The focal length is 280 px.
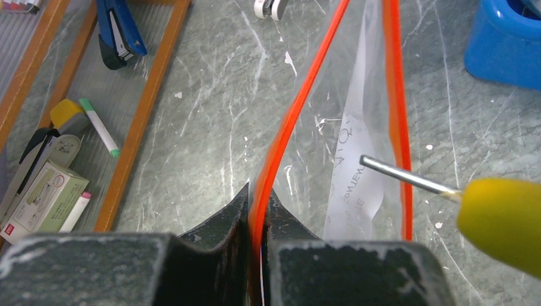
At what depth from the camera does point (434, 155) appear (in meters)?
0.339

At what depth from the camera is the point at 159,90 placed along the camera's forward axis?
1.443 feet

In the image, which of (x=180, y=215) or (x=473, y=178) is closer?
(x=473, y=178)

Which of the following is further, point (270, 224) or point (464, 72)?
point (464, 72)

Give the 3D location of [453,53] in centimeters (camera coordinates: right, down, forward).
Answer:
(24.7, -13.6, 36.6)

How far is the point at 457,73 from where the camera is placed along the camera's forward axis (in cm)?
35.8

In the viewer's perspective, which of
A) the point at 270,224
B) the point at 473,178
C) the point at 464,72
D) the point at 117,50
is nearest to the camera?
the point at 270,224

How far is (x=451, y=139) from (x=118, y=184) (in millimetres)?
445

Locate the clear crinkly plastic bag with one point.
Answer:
[348,127]

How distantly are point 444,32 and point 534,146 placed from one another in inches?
7.15

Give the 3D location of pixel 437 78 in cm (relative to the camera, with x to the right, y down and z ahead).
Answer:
(22.3, -10.1, 36.1)

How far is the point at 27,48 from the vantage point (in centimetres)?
29.3

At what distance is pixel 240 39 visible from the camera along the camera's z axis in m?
0.434

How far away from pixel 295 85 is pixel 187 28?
218 mm

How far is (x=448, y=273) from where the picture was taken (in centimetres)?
30.5

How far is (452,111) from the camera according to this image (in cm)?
34.8

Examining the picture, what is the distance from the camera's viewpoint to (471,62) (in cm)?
33.8

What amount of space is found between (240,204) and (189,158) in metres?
0.310
